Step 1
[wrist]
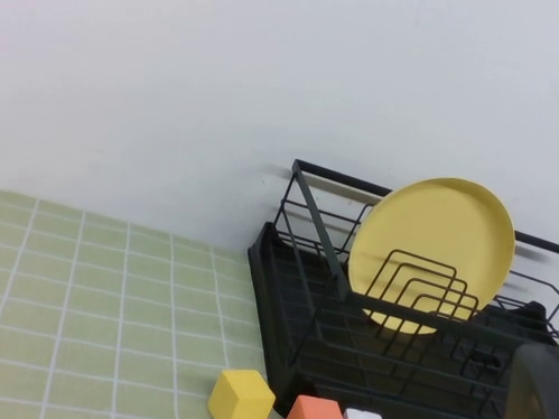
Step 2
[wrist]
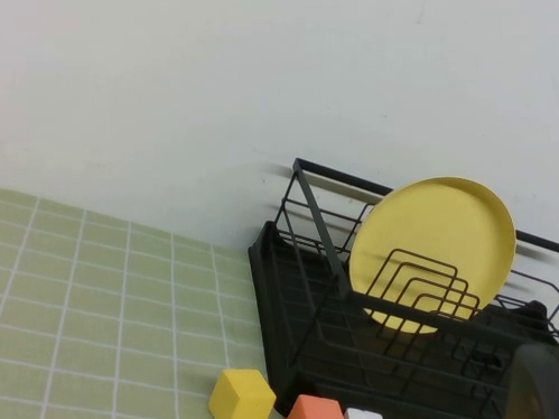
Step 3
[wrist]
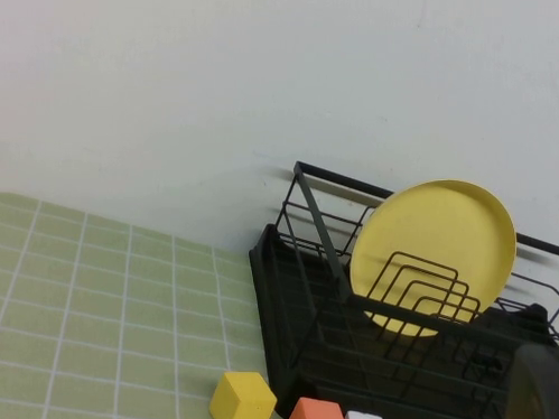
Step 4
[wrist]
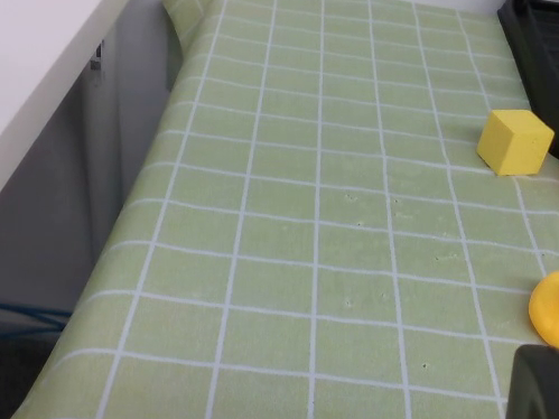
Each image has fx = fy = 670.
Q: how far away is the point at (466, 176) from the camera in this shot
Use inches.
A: 20.4
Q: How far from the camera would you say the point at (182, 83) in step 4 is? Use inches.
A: 23.3
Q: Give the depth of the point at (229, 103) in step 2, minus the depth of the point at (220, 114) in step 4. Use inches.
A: 9.0
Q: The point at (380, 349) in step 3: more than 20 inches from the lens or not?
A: Yes.
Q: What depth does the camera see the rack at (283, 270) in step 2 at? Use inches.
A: 31.7
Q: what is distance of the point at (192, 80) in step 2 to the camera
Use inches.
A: 30.1
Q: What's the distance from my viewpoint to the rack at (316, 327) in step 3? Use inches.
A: 23.8
